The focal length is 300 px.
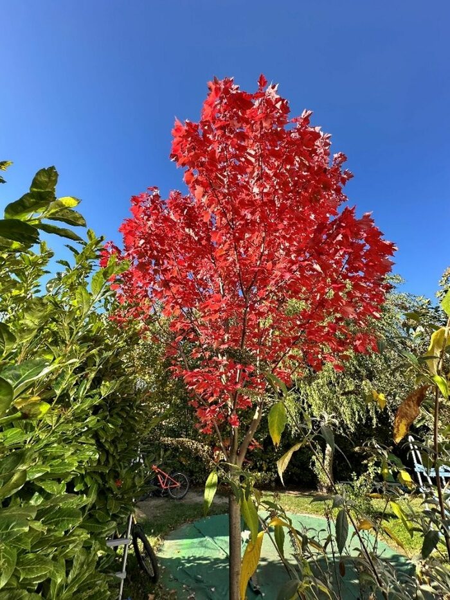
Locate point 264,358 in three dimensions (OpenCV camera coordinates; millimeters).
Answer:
(365, 544, 2818)

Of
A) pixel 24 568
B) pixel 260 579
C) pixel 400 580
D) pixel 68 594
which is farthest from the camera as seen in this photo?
pixel 260 579

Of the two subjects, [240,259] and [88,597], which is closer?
[88,597]

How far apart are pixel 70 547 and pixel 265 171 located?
7.53 ft

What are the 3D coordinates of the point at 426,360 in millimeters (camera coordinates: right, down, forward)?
(482, 145, 729)

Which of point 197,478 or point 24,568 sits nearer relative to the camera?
point 24,568

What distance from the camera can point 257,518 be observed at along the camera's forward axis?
69 cm

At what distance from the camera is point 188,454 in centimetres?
829

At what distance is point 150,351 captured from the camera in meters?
5.05

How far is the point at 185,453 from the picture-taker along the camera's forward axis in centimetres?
830

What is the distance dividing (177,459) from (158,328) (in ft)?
19.4

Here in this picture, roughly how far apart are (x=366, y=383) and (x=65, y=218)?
304 inches

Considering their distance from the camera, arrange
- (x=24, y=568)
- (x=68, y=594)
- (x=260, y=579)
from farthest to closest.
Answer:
(x=260, y=579)
(x=68, y=594)
(x=24, y=568)

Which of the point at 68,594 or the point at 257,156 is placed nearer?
the point at 68,594

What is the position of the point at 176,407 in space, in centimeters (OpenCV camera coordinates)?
(-122, 271, 766)

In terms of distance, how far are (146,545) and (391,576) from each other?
3.33 metres

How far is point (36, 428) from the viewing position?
33.1 inches

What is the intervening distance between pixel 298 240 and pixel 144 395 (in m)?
1.73

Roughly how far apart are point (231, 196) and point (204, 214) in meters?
0.30

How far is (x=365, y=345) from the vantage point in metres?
2.53

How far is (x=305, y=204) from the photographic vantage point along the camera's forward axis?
223 cm

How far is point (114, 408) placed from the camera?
1994 millimetres

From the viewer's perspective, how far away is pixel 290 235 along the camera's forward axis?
7.80 feet
